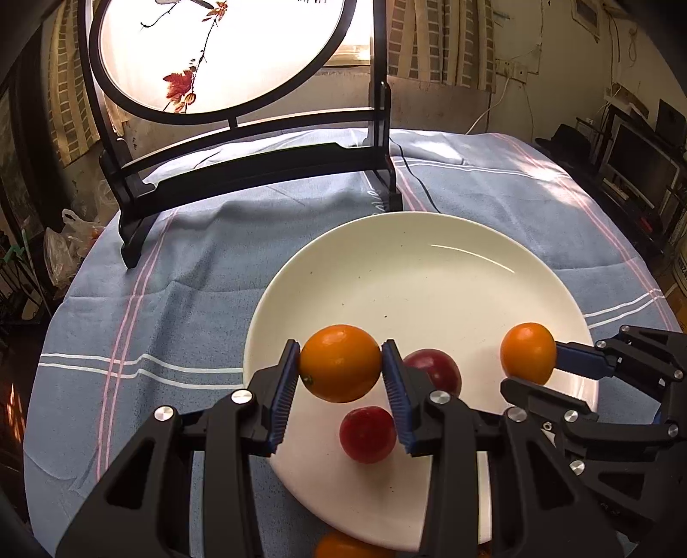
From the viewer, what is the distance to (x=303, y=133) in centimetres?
45.7

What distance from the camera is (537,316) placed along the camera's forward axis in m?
0.178

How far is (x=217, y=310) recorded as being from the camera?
0.211 m

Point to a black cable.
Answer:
(419,185)

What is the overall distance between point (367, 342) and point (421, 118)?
105.2 cm

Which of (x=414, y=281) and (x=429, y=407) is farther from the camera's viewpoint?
(x=414, y=281)

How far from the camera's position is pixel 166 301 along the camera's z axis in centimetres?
19.8

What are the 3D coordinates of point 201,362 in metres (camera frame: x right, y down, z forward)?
(-0.107, 0.062, 0.178)

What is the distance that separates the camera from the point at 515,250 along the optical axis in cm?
20.2

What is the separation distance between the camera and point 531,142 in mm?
871

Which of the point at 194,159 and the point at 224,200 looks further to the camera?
the point at 194,159

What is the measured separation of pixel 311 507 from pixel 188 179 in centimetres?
34.8

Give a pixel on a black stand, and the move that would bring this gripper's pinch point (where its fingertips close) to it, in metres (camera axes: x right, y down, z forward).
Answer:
[240, 171], offset (-0.120, -0.169, 0.154)

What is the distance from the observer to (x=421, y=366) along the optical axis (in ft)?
0.423

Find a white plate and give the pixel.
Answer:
(450, 266)

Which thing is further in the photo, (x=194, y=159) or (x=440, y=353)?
(x=194, y=159)

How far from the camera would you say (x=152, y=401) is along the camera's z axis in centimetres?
14.3

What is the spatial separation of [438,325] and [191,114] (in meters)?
0.322

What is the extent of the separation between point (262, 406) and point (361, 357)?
4.7cm

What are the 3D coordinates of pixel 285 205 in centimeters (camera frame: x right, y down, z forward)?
(-6.7, -9.5, 31.3)
